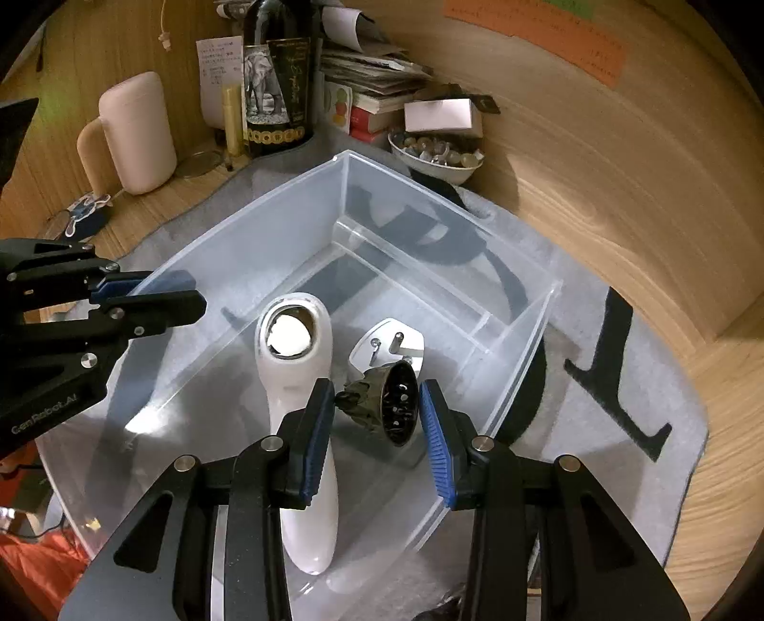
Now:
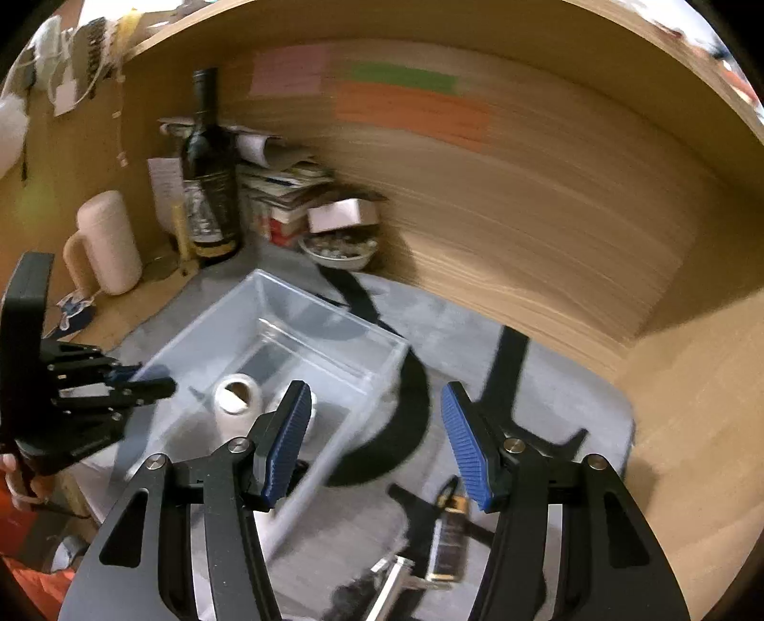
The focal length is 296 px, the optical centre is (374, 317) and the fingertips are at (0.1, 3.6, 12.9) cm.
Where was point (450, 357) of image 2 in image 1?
[563, 311]
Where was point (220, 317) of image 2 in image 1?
[281, 211]
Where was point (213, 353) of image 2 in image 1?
[263, 262]
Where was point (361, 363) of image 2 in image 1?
[473, 298]
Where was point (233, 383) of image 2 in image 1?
[290, 307]
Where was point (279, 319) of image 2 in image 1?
[363, 225]
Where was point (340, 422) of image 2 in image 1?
[441, 377]
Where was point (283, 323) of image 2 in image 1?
[368, 231]
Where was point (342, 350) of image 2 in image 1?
[447, 277]
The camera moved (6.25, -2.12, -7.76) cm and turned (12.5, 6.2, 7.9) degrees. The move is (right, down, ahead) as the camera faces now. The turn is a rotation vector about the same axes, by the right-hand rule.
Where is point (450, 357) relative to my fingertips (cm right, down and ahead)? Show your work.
Match in image 1: (563, 311)
Lens distortion: too large to triangulate
Depth by eye ≈ 32.7 cm
Right of the camera ≈ 8.8 cm
Down from the camera ≈ 4.6 cm
From the fingertips = (right, down, depth) − fingertips = (8.8, 4.6, 32.7) − (0.1, 3.6, 12.9) = (8.7, 1.0, 19.8) cm
If I closed now, would that point be between the fingertips? no
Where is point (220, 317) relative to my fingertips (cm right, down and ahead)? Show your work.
Match in image 1: (281, 211)
Lens distortion: too large to triangulate
Depth by eye ≈ 24.6 cm
Right of the camera ≈ -14.1 cm
Down from the camera ≈ 0.0 cm
From the fingertips = (right, down, depth) − fingertips = (-14.1, 0.0, 24.6) − (0.1, 3.6, 12.9) = (-14.2, -3.6, 11.7) cm
If I closed now, would that point be between the fingertips? no
